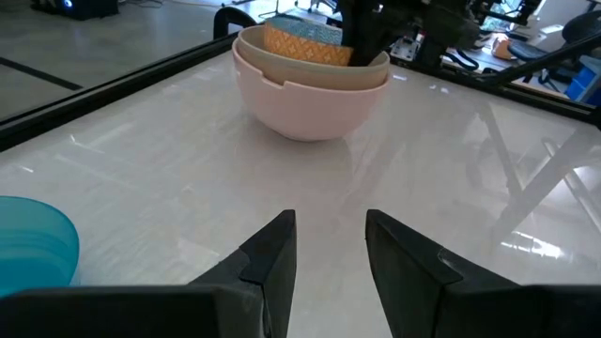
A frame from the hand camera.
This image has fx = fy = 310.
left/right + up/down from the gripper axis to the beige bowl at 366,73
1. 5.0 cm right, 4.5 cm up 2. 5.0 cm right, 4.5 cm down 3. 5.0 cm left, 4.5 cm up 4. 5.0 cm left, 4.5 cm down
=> 1.
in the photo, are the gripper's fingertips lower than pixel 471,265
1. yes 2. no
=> 2.
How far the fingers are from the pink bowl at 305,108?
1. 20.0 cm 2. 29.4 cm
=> 1.
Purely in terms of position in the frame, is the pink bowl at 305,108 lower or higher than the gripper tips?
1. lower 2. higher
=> 2.
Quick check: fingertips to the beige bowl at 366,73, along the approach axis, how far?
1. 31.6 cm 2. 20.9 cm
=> 2.
